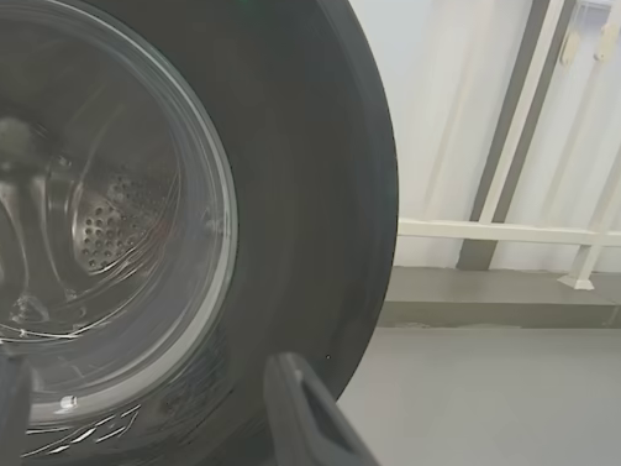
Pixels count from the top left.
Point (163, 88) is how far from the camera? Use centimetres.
39.8
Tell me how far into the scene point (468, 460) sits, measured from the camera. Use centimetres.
105.9
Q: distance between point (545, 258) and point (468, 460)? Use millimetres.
1029
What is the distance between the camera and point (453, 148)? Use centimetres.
168.5
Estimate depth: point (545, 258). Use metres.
1.958
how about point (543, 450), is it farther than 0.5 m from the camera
Yes
